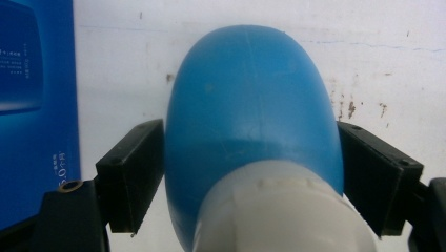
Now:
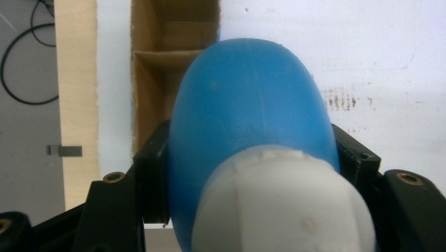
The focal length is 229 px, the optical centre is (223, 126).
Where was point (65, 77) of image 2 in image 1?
out of view
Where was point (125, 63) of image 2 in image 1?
out of view
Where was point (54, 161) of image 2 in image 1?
out of view
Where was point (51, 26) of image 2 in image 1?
out of view
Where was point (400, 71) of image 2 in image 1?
out of view
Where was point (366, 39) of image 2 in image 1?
out of view
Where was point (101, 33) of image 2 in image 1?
out of view
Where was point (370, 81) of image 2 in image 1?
[391, 71]
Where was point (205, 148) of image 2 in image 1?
moved
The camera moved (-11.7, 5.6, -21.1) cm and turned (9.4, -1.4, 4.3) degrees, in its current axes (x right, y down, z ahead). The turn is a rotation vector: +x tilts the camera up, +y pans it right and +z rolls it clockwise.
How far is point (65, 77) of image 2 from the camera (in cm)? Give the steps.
Same point in image 1: out of view, so can't triangulate
Estimated depth ≈ 43.3 cm
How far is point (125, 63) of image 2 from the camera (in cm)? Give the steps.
Same point in image 1: out of view, so can't triangulate
Estimated depth ≈ 42.2 cm
